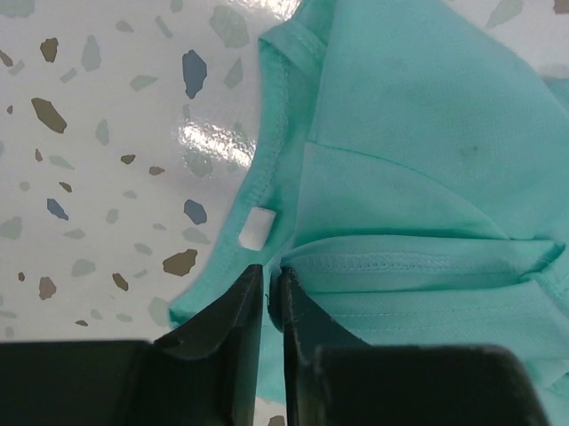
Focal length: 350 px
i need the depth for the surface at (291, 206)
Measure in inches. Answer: Roughly 7.3 in.
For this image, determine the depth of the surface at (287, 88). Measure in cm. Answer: That's 16.6 cm.
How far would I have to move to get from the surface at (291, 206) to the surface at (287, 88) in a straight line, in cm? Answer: approx 6.0 cm
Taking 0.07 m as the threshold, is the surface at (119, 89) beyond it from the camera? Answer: Yes
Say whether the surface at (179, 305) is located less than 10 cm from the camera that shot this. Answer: No
